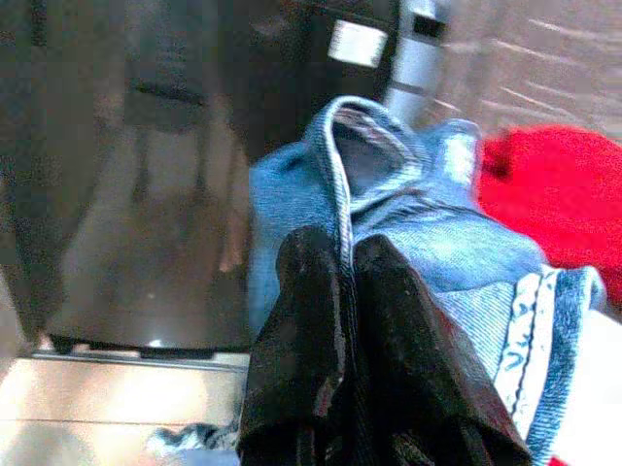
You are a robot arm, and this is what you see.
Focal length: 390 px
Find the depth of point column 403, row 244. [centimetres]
I'd estimate 11.8 cm.

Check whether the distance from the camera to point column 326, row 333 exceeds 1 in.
Yep

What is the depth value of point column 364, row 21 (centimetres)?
That's 46.2 cm.

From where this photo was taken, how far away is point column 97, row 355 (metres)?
0.756 m from the camera.

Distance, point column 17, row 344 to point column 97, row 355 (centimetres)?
~14.0 cm

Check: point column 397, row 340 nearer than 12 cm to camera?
Yep

